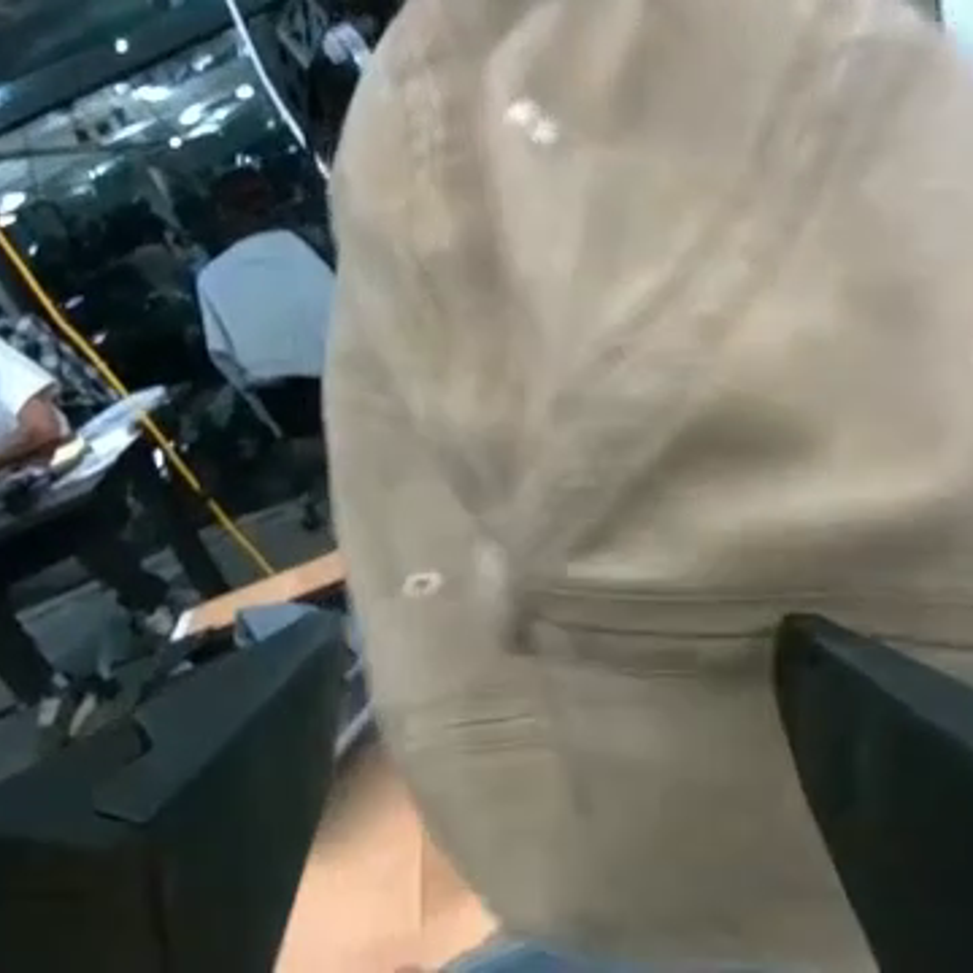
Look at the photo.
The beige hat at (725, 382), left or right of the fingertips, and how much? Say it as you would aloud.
Two centimetres to the right
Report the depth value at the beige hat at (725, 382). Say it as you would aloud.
Eleven centimetres
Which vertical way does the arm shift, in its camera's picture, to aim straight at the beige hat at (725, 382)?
Up
